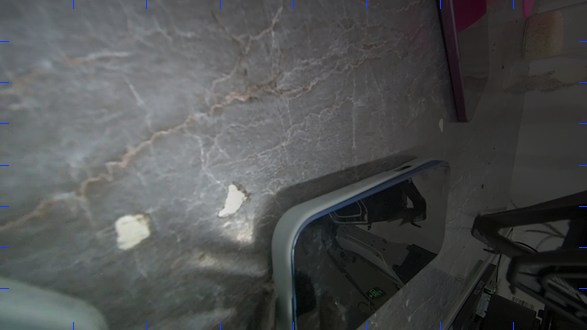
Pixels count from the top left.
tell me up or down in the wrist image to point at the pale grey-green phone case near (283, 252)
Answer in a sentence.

To face the pale grey-green phone case near (283, 252) head-on, the arm should shift in its camera frame up.

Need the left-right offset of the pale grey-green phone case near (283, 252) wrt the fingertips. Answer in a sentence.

Taken left-right from the claw, the pale grey-green phone case near (283, 252) is located 0.3 cm left.

